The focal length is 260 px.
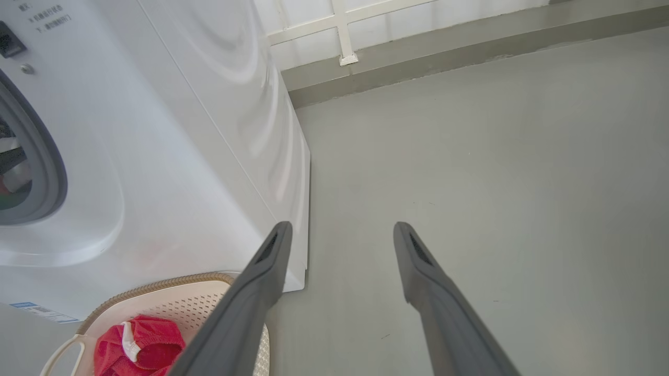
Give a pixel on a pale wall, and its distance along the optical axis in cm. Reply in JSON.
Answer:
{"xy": [366, 26], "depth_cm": 97.7}

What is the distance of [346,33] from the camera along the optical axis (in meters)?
0.909

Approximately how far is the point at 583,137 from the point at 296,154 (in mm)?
643

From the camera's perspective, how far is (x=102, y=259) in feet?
1.159

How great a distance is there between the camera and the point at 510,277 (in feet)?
1.322

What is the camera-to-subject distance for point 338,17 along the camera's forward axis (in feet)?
2.859

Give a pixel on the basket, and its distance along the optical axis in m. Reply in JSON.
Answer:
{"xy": [157, 284], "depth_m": 0.396}

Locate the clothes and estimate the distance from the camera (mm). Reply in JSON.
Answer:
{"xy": [147, 345], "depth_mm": 378}

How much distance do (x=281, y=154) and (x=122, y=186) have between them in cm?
25.7

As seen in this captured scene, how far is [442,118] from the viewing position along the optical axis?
72.3 centimetres

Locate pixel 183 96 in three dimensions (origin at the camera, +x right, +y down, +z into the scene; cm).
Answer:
(-13.5, -8.1, 22.6)

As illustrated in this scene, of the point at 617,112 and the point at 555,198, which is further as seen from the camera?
the point at 617,112

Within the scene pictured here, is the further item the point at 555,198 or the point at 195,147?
the point at 555,198

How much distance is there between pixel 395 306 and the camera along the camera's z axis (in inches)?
16.40

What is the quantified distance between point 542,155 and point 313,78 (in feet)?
2.483

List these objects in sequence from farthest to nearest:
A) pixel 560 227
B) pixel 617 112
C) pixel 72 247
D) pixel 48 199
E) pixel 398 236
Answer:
pixel 617 112, pixel 560 227, pixel 72 247, pixel 48 199, pixel 398 236

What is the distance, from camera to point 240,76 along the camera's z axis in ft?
1.161

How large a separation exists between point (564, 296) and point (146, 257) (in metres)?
0.609

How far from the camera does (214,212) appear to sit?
296 millimetres

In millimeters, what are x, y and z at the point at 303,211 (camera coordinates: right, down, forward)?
(-66, 51, 546)
